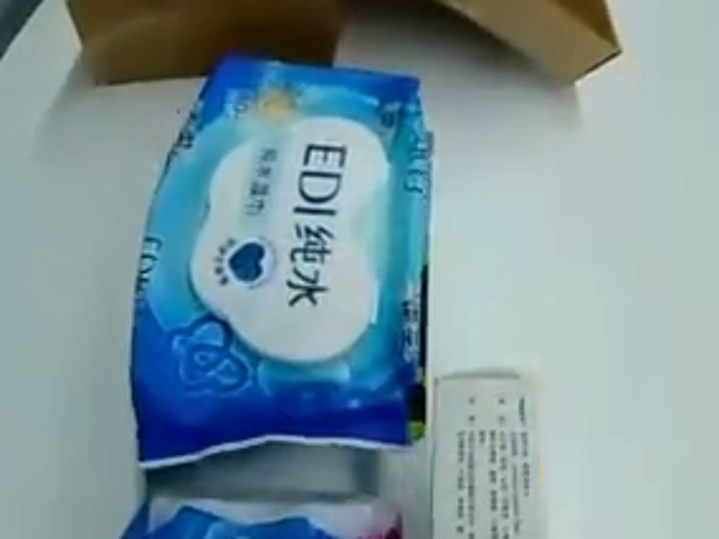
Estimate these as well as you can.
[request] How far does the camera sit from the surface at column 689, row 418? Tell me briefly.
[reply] Roughly 20.8 centimeters from the viewpoint.
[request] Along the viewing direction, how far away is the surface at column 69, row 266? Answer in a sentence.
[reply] The surface at column 69, row 266 sits about 24.3 centimeters away.
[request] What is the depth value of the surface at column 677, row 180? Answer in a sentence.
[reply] It's roughly 27.4 centimeters from the lens.
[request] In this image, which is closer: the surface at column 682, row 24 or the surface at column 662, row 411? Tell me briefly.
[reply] The surface at column 662, row 411.
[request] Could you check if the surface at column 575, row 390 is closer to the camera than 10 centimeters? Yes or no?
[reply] No
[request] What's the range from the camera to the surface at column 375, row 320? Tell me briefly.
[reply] Roughly 19.4 centimeters.
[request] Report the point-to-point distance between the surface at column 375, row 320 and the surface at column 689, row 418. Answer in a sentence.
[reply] It's about 15.5 centimeters.
